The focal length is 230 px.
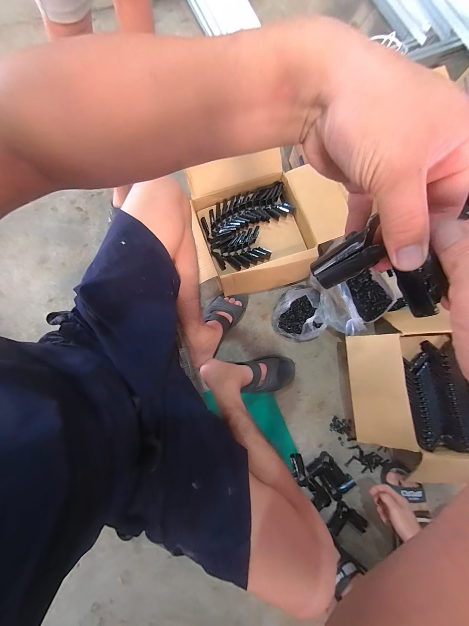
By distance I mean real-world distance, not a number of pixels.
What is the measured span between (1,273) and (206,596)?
1208 mm

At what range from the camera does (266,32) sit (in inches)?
5.34

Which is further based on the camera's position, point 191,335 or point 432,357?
point 432,357

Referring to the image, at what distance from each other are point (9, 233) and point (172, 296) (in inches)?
35.05

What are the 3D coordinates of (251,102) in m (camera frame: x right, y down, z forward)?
(0.012, -0.140, 0.156)

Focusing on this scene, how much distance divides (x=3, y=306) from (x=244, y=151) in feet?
3.287

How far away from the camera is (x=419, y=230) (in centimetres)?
14.9

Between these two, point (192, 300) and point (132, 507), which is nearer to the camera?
point (132, 507)

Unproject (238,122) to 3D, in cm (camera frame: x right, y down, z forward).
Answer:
(0.3, -13.7, 16.7)

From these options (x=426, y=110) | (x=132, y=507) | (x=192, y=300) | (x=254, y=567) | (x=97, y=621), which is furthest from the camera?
(x=97, y=621)

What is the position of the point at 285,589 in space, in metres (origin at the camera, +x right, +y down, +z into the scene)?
(0.071, 0.387, 0.326)

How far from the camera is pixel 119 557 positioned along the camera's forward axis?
27.26 inches

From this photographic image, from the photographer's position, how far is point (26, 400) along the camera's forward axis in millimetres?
220

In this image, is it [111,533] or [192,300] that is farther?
[111,533]

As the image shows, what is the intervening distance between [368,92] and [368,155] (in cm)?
3.1

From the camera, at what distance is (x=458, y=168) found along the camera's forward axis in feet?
0.498

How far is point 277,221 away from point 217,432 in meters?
0.639

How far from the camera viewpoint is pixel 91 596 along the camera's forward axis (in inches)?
26.51

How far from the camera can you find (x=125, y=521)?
38.3cm

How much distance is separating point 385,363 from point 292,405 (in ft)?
0.972

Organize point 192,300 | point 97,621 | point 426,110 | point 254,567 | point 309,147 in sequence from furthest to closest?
point 97,621 > point 192,300 > point 254,567 > point 309,147 > point 426,110

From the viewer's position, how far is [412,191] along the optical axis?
13.7 centimetres

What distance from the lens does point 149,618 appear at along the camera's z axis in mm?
653
